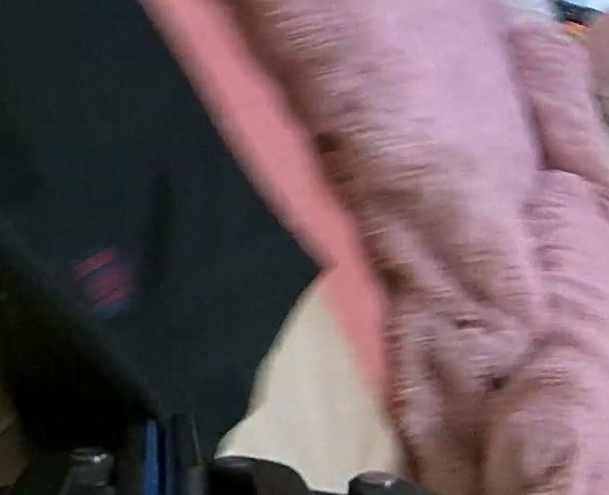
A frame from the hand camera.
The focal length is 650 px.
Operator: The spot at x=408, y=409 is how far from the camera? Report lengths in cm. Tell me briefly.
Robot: About 51.1cm.
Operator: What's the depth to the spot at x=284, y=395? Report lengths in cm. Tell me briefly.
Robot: Close to 39.1cm.
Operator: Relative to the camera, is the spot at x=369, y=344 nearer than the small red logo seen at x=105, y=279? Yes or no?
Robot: No.
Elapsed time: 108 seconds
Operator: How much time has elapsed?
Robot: 108 seconds have elapsed.
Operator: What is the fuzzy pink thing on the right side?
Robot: soft, fluffy fabric
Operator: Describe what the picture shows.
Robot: A blurry close-up shows dark cloth with a small red mark on the left, fluffy pink fabric on the right, and a pale surface between them at the bottom.
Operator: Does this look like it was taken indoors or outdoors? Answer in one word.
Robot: Indoors
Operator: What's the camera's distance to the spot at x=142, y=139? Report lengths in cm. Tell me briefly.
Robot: Somewhere near 34.4cm.
